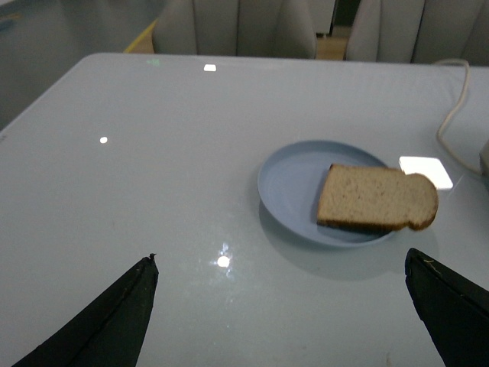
distance from camera to the bread at (362, 198)	38.2 cm
the bread at (362, 198) left/right from fingers	right by 13.9 cm
distance from fingertips to the plate at (293, 175)	36.1 cm
